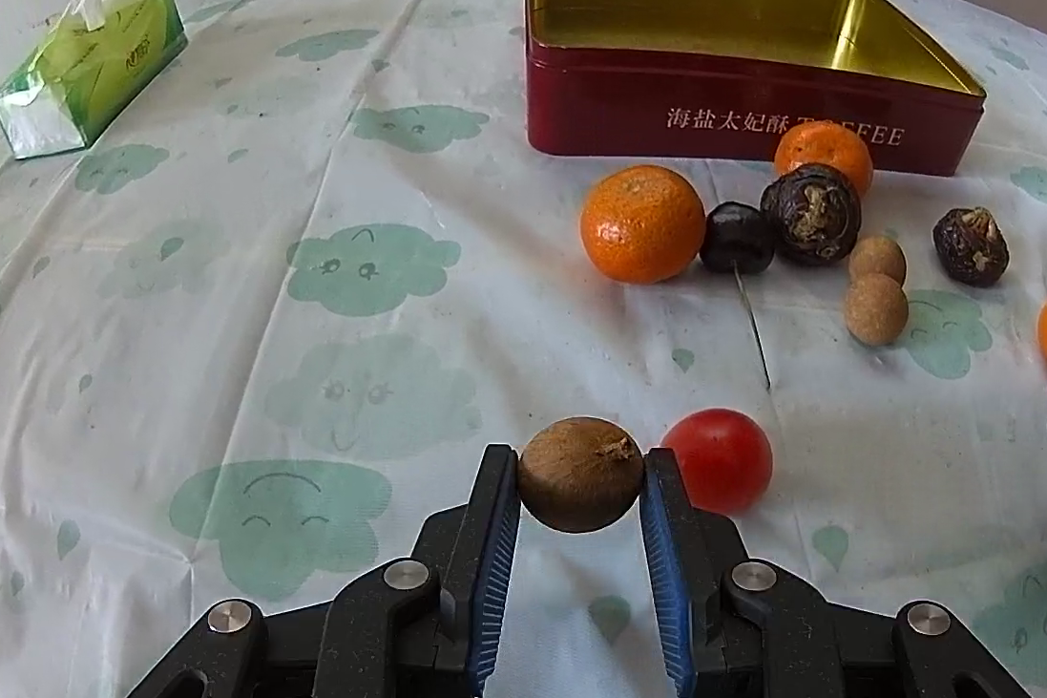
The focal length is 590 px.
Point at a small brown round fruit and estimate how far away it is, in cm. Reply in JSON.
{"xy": [581, 467], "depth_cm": 10.6}
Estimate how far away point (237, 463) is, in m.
0.152
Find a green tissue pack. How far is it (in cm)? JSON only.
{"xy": [115, 36], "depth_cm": 26.6}
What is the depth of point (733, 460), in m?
0.137
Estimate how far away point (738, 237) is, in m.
0.198
